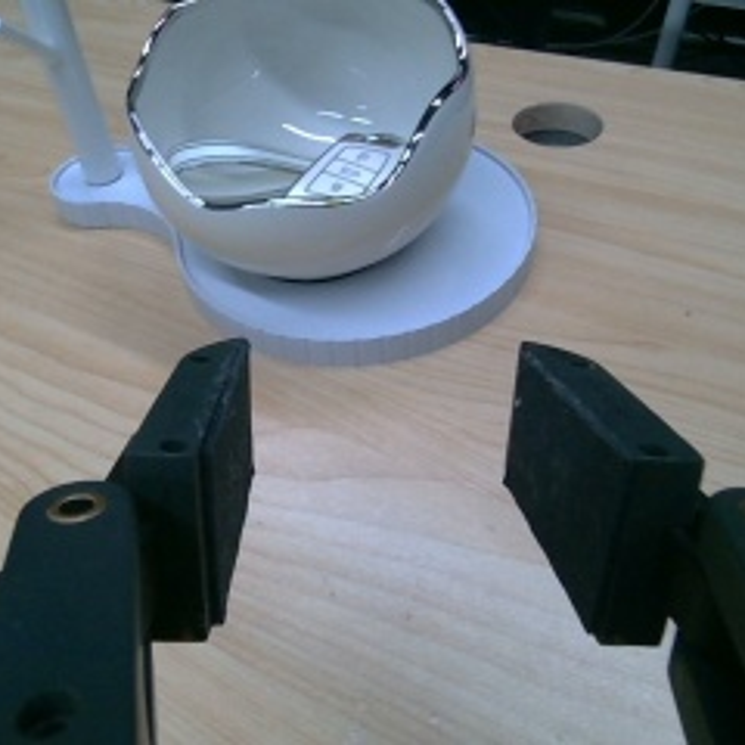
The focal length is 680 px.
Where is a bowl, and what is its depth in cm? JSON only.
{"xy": [302, 100], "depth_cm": 31.2}
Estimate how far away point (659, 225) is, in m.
0.32
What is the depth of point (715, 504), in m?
0.07
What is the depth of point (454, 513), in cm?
22.6
